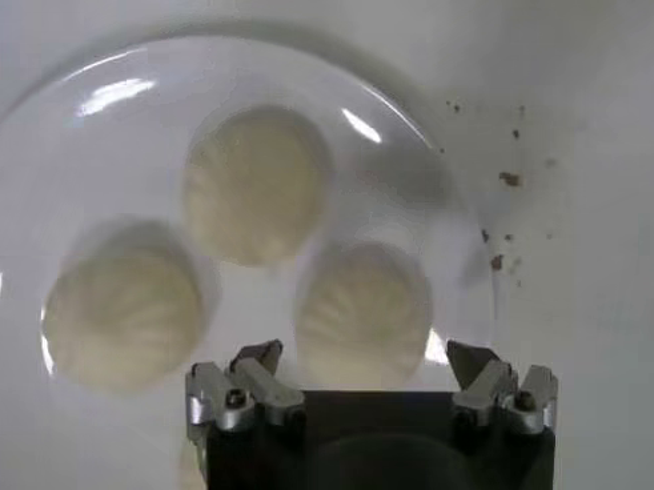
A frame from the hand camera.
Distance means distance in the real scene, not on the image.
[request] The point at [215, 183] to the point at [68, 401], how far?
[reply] Best guess: 15.1 cm.
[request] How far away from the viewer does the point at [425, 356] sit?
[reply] The camera is 27.6 cm from the point at [425, 356].
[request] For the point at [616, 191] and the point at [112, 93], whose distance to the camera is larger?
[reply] The point at [616, 191].
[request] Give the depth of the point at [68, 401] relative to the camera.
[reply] The camera is 25.4 cm from the point at [68, 401].
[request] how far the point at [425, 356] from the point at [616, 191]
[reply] Close to 16.8 cm.
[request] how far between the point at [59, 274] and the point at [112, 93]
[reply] ~10.4 cm
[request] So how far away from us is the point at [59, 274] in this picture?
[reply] Approximately 24.8 cm.
